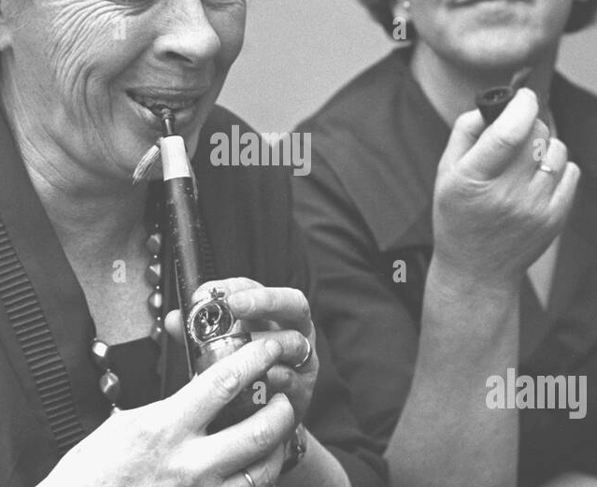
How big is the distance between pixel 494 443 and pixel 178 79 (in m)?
0.43

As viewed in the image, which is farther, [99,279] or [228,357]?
[99,279]

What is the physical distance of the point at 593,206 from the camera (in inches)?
59.4

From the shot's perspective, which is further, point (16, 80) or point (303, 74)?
point (303, 74)

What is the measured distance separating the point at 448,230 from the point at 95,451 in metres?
0.42

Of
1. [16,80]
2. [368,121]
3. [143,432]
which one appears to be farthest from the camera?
[368,121]

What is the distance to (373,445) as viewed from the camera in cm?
124

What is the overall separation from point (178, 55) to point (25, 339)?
0.23m

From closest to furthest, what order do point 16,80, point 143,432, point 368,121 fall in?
point 143,432 < point 16,80 < point 368,121

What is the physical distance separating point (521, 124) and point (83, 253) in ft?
1.22

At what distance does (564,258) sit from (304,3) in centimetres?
38

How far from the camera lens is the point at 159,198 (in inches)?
44.2

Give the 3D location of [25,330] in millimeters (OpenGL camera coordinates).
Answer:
(-196, -62, -1018)

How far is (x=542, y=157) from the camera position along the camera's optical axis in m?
1.21

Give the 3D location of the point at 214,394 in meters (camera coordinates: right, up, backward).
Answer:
(-0.05, -0.10, -0.91)

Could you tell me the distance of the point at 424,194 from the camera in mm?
1398

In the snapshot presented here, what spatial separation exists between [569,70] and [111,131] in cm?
77

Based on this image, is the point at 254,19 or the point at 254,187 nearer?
the point at 254,187

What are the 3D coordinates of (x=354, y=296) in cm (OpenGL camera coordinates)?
(5, -5, -134)

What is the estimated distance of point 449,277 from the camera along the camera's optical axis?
1218 millimetres

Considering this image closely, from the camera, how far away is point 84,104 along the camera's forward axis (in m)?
1.04

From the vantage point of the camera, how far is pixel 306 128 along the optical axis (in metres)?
1.42

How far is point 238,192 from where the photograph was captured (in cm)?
119
